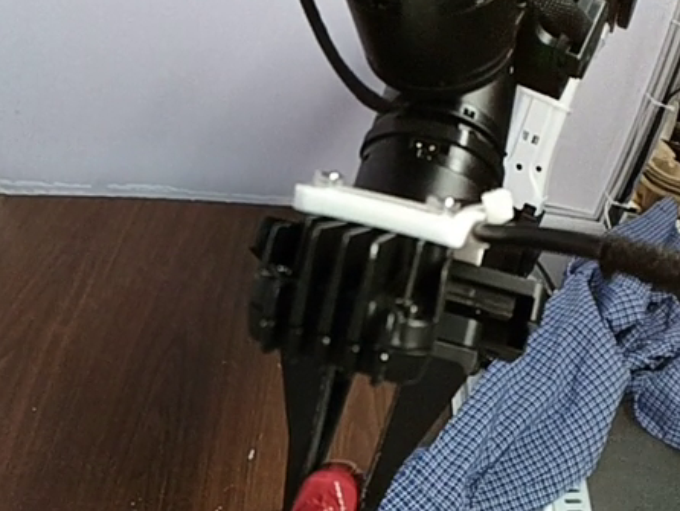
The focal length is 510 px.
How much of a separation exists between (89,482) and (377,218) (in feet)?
1.34

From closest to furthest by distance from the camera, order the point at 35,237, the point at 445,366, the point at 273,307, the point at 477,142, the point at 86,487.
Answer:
the point at 273,307 → the point at 445,366 → the point at 477,142 → the point at 86,487 → the point at 35,237

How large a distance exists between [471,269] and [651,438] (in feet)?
1.48

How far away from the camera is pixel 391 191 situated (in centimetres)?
18.7

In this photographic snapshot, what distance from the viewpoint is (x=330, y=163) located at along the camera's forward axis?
27.97 inches

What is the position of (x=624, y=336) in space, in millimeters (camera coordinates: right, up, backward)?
(300, -78, -480)

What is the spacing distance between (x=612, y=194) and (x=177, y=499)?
709mm

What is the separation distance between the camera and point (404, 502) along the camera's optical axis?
346 mm

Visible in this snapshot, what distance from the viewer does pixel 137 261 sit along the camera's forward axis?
0.59 metres

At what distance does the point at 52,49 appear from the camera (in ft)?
1.98

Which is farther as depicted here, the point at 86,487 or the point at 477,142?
the point at 86,487

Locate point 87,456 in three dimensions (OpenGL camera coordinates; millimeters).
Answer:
(-226, -176, -396)

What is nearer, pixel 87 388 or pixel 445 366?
pixel 445 366

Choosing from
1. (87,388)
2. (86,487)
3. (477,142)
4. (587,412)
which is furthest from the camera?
(87,388)

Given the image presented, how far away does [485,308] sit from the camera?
0.16 meters

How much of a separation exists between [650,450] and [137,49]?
76.9 centimetres

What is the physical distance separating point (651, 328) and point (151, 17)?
0.73 meters

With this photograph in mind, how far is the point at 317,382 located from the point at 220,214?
53.9cm

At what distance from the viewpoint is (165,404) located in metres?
0.45

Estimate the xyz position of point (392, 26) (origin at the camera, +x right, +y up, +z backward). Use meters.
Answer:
(0.017, 0.071, -0.148)

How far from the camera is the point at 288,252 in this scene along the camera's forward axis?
0.319 feet

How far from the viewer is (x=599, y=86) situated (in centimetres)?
61.2

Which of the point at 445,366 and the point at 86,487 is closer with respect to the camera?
the point at 445,366
